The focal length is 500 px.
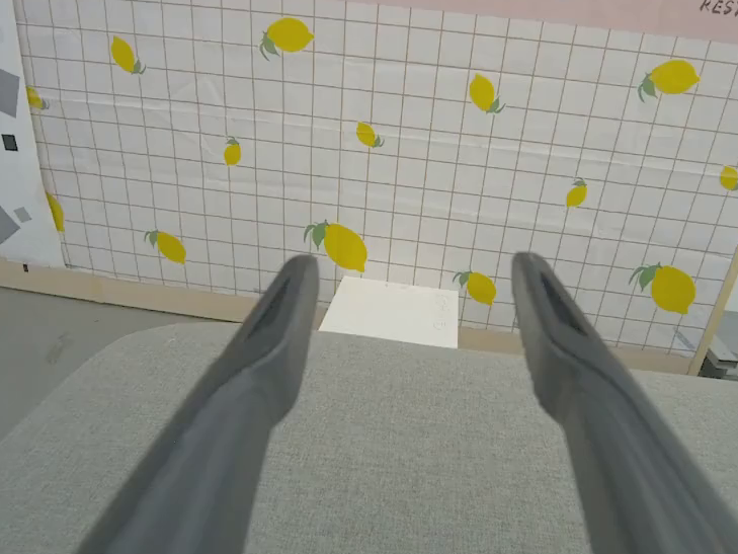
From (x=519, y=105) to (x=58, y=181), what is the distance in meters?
0.863

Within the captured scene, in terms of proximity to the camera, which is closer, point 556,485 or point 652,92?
point 556,485

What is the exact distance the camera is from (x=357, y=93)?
2.611ft

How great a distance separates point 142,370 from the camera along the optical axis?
0.386 metres

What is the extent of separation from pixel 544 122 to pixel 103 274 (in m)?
0.912

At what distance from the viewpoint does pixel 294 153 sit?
86.2cm

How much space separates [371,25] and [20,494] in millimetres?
711

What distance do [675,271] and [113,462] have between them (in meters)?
0.888

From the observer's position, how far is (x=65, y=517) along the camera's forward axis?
0.272 m

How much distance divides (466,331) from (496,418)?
25.32 inches

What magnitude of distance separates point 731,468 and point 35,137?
1.111 m

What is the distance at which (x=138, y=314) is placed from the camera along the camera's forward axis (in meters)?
1.076

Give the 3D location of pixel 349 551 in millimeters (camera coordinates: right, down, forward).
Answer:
(-9, 135, 257)

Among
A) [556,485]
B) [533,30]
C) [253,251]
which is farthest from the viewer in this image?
[253,251]

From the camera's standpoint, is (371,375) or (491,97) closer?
(371,375)

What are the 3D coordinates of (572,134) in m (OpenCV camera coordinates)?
(0.328, -0.232, 0.773)

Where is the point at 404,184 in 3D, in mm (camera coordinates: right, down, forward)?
(62, -163, 858)

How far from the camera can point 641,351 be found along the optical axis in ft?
3.074

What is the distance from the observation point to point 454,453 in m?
0.316

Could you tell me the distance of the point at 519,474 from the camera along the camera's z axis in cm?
30.3

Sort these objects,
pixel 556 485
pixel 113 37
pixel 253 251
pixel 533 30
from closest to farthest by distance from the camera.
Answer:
pixel 556 485 → pixel 533 30 → pixel 113 37 → pixel 253 251

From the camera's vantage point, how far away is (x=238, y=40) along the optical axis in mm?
783

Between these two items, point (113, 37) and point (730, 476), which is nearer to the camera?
point (730, 476)
